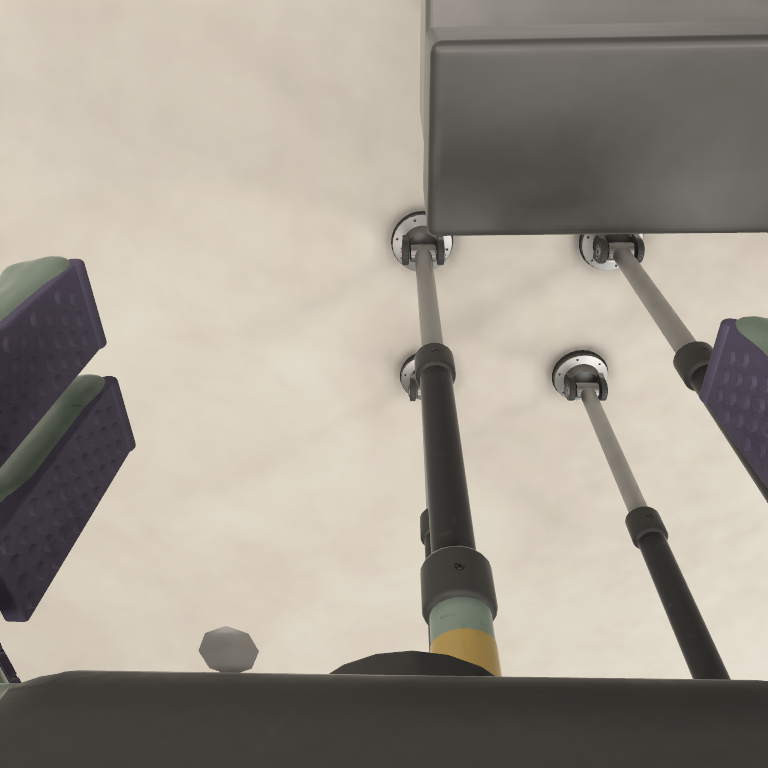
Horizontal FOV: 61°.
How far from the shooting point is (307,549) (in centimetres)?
143.8

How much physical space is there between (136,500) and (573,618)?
1032mm

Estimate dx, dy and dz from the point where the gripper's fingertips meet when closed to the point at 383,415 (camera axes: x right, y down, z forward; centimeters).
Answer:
(-0.6, 6.5, 110.3)

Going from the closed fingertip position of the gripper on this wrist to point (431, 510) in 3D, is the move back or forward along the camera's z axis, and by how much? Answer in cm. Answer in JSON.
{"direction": "forward", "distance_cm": 39.5}

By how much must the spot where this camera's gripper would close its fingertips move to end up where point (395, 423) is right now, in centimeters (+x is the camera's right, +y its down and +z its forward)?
(1.7, 8.1, 111.3)

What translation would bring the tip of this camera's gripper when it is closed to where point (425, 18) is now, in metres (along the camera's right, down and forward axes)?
(0.004, -0.071, 0.004)

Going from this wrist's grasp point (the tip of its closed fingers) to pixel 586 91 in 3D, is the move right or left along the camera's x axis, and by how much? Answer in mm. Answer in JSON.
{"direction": "right", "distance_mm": 31}

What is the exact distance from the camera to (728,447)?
125.9 centimetres

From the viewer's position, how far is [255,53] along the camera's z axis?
2.970 feet

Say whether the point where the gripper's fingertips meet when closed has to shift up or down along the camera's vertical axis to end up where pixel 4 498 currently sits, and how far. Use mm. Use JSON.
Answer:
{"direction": "down", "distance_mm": 24}

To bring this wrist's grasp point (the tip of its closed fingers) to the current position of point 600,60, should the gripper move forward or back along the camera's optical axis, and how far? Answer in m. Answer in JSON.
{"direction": "back", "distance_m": 0.021}

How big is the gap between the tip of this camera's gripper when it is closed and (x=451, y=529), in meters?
0.386

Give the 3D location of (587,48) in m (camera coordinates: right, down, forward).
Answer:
(0.035, -0.057, 0.111)

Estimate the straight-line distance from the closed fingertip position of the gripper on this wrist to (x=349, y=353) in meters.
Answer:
1.034

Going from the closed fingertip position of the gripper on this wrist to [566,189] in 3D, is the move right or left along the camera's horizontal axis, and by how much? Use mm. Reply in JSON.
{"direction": "right", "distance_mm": 30}

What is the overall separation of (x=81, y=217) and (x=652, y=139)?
1.084 metres

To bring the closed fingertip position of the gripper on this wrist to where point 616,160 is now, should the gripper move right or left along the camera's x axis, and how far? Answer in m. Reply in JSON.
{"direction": "right", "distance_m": 0.038}

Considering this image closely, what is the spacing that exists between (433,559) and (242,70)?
76.0cm

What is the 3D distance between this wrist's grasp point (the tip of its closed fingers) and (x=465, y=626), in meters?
0.334

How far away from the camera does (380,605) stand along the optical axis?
1.535 metres
